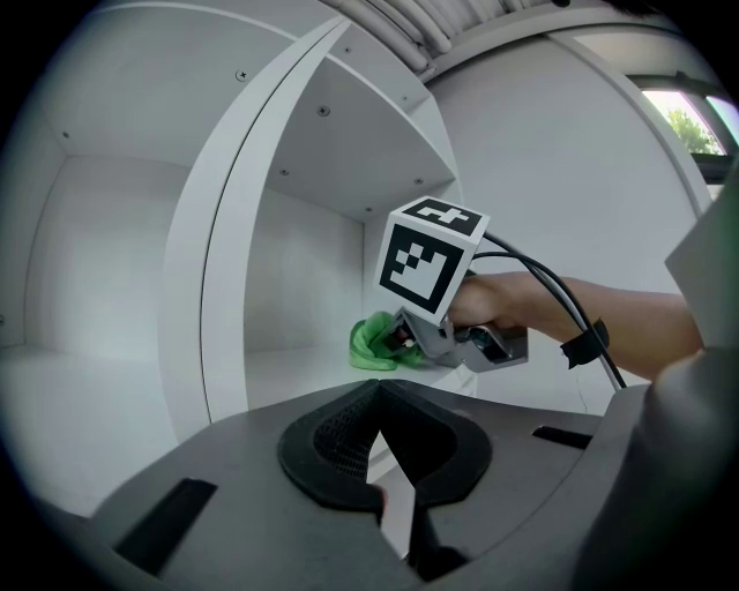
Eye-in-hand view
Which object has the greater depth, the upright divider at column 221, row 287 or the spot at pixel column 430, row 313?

The spot at pixel column 430, row 313 sits farther back.

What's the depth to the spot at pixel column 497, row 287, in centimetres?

I'd say 13.1 centimetres.

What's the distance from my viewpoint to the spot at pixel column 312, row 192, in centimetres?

Roughly 29.0 centimetres from the viewpoint.

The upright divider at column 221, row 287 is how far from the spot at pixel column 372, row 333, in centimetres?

Around 19.2 centimetres.

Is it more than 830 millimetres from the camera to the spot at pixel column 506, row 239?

No.

